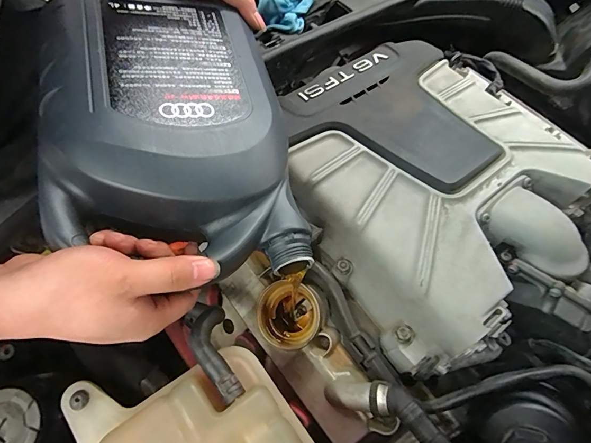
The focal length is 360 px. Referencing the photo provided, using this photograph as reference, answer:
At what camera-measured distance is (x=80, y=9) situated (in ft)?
1.069

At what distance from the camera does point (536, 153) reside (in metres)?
0.424

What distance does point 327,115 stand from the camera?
452mm

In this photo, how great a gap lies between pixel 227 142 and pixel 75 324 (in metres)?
0.165

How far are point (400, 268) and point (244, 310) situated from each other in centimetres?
17.9

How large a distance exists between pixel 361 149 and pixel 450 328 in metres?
0.215

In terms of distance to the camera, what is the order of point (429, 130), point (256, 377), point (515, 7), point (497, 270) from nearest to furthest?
point (256, 377), point (497, 270), point (429, 130), point (515, 7)

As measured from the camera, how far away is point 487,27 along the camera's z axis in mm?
627

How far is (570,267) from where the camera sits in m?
0.358

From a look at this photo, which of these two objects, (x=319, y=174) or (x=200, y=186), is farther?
(x=319, y=174)

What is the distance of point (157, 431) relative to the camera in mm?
244

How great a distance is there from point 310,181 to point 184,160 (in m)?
0.170

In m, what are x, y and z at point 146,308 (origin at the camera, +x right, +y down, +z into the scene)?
(-0.102, 0.060, 0.246)

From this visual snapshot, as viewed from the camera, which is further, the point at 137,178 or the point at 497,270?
the point at 497,270

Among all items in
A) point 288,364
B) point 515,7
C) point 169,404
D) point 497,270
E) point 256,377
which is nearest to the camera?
point 169,404

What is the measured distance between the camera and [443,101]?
476mm

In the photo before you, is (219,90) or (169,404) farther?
(219,90)

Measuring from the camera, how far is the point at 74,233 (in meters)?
0.257

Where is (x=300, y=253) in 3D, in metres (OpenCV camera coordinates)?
(0.004, 0.027, 0.304)

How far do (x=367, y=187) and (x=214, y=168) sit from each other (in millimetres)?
190

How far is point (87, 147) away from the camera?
0.864 feet

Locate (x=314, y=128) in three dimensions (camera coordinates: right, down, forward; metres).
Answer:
(0.023, -0.114, 0.444)

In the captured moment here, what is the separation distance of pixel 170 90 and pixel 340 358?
12.25 inches
